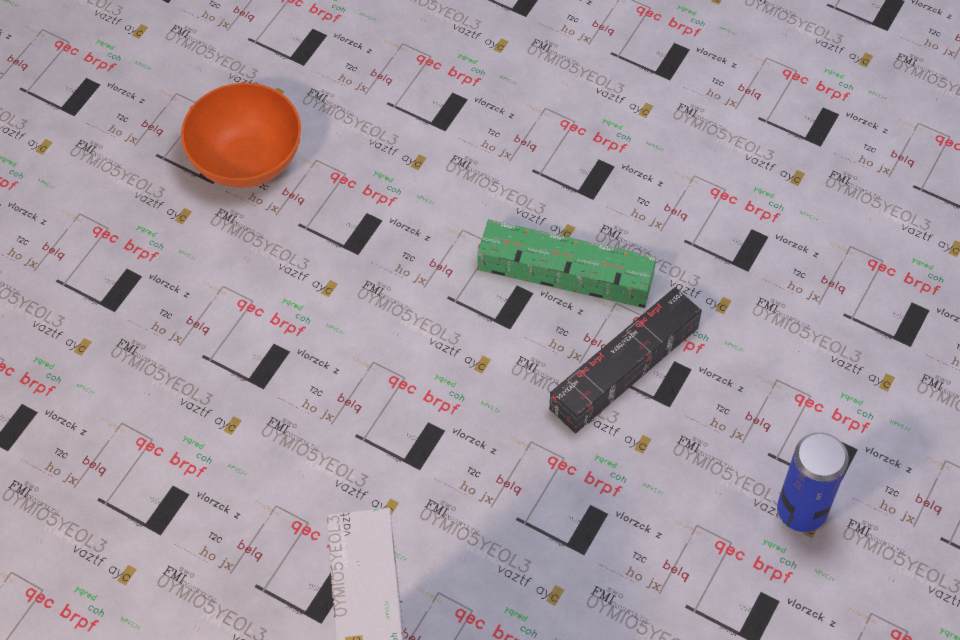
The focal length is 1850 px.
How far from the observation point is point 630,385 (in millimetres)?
2000

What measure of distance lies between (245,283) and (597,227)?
15.88 inches

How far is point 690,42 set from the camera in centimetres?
223.9

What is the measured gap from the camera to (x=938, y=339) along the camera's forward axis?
2.033 meters

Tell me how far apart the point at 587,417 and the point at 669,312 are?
14.9 cm

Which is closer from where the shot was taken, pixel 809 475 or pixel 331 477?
pixel 809 475

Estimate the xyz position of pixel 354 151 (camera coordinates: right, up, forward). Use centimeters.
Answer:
(-14.7, 19.7, 216.0)

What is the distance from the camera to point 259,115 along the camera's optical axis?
85.23 inches

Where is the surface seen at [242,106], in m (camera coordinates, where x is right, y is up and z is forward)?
(-0.278, 0.250, 2.162)

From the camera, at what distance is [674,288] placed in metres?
2.018

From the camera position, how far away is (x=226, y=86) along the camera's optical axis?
2.141m

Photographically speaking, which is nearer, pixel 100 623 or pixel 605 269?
pixel 100 623

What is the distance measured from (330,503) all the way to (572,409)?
0.272m

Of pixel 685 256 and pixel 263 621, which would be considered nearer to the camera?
pixel 263 621

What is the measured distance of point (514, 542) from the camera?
191.4 centimetres

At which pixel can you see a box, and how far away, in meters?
[624, 360], 1.973 meters

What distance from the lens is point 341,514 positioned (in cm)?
159.0

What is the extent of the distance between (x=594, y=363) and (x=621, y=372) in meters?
0.030
